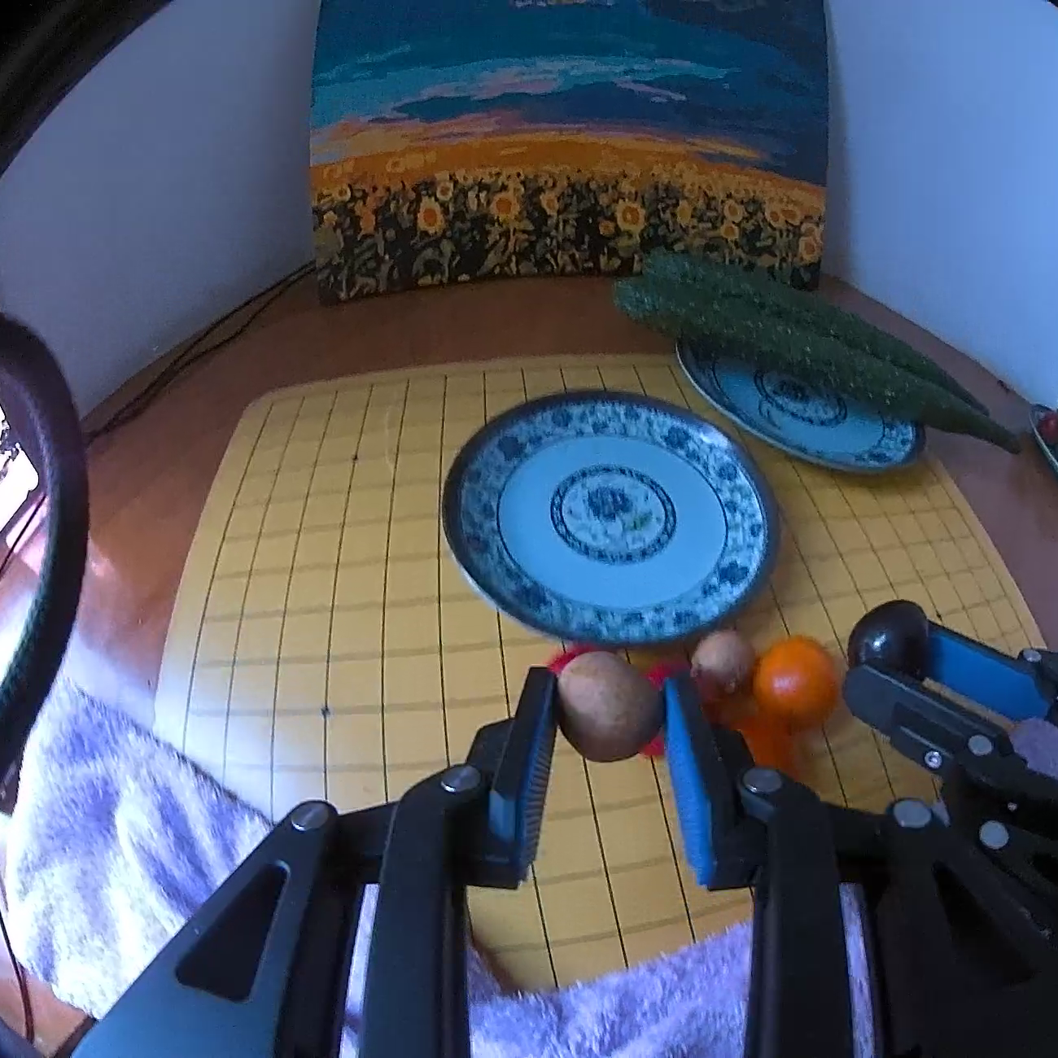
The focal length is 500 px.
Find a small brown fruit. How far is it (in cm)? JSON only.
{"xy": [609, 699], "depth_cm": 10.7}
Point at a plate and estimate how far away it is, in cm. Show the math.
Pixel: (609, 519)
Opposite edges: (443, 518), (776, 518)
Size in the image = 776 - 443 = 333 px
Actual size ≈ 14.7 cm
Depth = focal length · actual size / size in the image = 500 · 14.7 / 333 = 22.1 cm
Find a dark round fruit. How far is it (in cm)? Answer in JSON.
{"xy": [889, 637], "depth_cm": 12.6}
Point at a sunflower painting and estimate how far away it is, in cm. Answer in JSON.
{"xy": [487, 137], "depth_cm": 29.3}
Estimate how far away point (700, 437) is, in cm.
25.1
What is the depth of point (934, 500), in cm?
26.5
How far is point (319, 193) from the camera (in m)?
0.277
